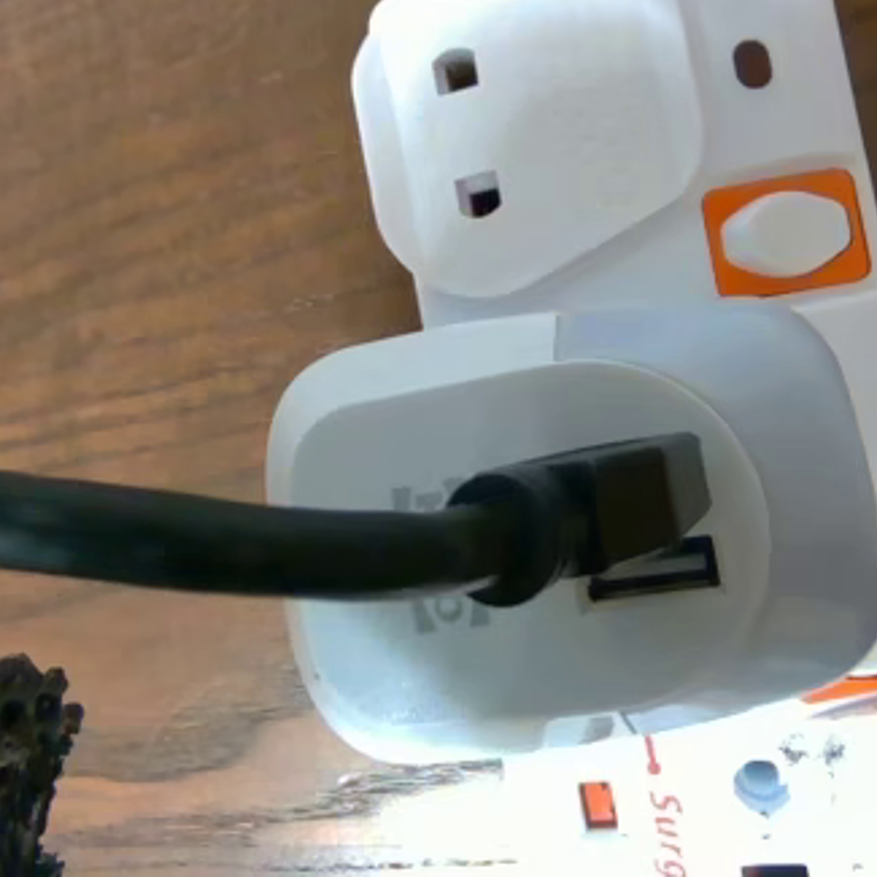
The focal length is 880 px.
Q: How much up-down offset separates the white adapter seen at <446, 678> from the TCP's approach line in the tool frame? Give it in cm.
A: 0.3 centimeters up
